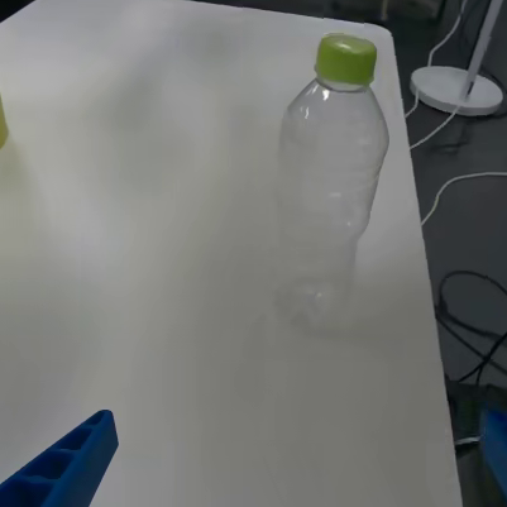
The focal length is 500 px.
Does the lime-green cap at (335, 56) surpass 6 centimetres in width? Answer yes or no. no
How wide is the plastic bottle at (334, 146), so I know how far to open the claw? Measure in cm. 6.0 centimetres
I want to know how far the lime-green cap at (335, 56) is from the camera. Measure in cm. 24.8 centimetres
